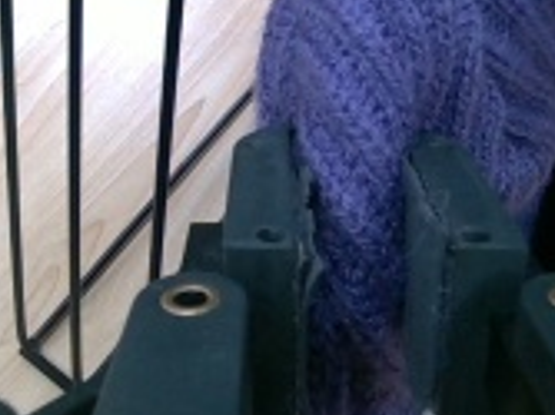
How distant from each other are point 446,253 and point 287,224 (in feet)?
0.057

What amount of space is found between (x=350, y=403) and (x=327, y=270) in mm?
17

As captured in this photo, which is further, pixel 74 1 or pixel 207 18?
pixel 207 18

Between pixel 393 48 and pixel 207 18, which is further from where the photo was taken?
pixel 207 18

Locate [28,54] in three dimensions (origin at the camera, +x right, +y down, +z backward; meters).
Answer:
(-0.125, -0.077, -0.355)

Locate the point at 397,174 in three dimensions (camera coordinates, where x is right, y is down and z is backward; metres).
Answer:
(0.016, -0.004, -0.094)

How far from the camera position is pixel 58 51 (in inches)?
13.91

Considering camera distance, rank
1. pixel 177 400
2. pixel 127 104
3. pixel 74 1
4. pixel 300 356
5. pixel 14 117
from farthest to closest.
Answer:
pixel 127 104 → pixel 14 117 → pixel 74 1 → pixel 300 356 → pixel 177 400

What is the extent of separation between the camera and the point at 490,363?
0.260 feet

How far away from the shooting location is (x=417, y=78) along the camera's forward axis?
95 mm

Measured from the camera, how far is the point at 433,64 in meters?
0.095

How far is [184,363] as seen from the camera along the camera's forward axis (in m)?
0.063

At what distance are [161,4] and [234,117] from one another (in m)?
0.087

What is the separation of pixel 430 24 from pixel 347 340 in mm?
42

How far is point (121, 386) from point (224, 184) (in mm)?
241

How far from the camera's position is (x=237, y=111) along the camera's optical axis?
0.321 m

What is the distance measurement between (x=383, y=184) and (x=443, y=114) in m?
0.014

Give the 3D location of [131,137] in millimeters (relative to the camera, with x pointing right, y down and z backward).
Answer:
(-65, -31, -321)

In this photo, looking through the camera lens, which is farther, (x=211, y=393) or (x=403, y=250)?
(x=403, y=250)

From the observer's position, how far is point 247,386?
0.209 ft

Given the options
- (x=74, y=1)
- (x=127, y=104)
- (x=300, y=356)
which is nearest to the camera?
(x=300, y=356)

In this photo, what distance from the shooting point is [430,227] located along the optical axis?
0.266 ft

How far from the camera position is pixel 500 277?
0.076 metres
